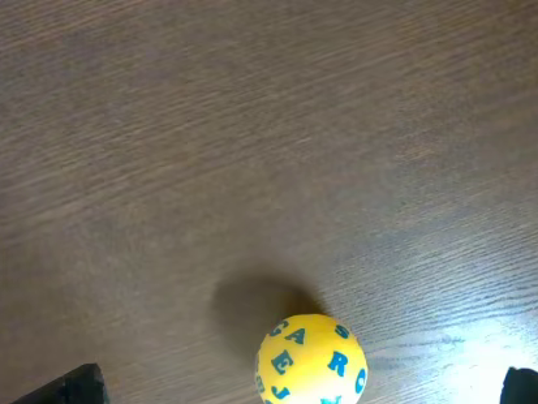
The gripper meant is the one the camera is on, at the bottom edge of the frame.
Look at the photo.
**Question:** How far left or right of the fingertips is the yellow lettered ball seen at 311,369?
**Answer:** 0.1 cm to the right

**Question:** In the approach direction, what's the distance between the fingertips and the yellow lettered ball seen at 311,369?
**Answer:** 10.5 cm

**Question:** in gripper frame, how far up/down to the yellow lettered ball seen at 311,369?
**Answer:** 9.0 cm down

